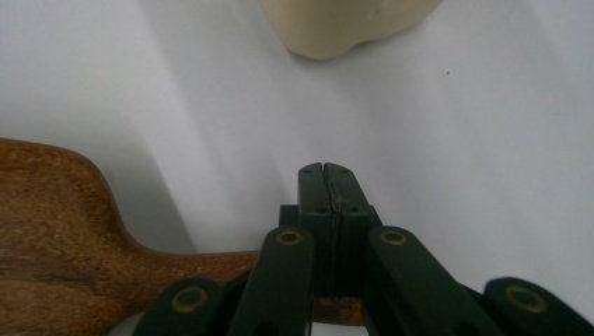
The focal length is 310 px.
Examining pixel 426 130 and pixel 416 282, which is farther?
pixel 426 130

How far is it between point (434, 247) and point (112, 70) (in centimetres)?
16.1

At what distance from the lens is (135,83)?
0.131 metres

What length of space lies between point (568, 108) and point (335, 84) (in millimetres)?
121

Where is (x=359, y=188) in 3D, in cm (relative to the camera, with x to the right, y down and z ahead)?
(1.8, 0.6, 8.8)

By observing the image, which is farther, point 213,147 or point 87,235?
point 213,147

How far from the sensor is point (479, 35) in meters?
0.153

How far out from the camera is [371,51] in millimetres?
145

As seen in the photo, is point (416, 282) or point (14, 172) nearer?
point (416, 282)

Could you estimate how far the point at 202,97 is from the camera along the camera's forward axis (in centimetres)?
13.4

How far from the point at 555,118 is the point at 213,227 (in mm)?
174

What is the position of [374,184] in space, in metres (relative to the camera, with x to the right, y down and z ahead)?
(0.035, 0.007, 0.137)

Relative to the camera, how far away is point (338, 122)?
5.45 inches

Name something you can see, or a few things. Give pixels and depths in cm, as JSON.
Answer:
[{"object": "handle", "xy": [210, 266], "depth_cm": 8.7}, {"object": "cup", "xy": [343, 24], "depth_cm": 10.6}]

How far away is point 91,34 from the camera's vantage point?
132 mm

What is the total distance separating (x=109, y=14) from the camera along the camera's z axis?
0.134m

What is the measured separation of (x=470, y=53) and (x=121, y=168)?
0.562 ft

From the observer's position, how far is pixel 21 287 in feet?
0.254
